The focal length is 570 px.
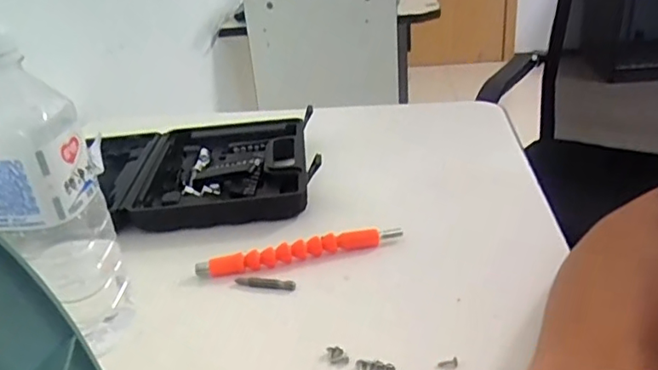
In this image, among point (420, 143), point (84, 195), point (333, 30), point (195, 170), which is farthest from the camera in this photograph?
point (333, 30)

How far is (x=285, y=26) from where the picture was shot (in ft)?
4.591

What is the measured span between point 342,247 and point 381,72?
1148mm

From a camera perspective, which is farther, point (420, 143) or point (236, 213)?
point (420, 143)

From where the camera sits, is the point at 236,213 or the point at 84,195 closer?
the point at 84,195

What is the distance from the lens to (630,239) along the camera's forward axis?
0.362 metres

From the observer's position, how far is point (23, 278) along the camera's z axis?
0.176m

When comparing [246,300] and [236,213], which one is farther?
[236,213]

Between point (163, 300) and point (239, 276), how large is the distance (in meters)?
0.061

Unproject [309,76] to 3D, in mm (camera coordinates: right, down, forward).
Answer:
(-52, -287, 1520)

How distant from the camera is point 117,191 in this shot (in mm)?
545

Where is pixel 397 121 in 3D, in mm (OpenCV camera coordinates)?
(90, -83, 752)

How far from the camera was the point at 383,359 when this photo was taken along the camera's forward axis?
350 millimetres

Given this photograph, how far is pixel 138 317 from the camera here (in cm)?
40.9

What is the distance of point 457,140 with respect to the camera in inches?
28.43

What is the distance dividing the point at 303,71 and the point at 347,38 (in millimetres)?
148

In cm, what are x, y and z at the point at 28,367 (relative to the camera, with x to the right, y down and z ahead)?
(-9.6, 5.8, 17.7)

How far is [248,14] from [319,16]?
0.171 metres

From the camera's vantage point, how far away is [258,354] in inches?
14.44

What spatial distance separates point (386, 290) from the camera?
0.419 meters

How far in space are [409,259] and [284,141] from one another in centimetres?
22.5

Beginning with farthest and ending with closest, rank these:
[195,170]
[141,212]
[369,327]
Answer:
[195,170] → [141,212] → [369,327]

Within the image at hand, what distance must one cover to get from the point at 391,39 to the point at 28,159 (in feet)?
4.060
